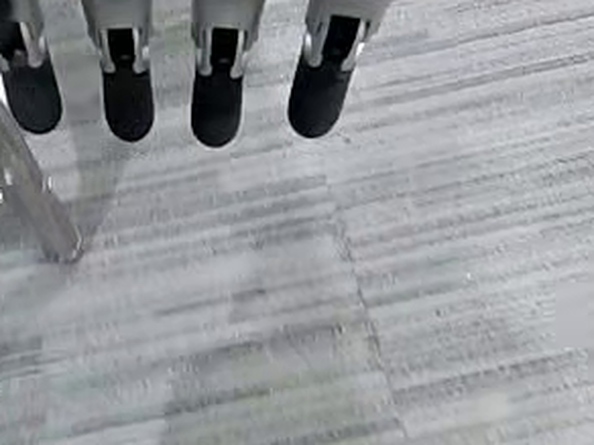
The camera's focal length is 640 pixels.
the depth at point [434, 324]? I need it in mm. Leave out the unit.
633
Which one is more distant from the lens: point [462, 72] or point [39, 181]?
point [462, 72]
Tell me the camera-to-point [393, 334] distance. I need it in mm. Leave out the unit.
624
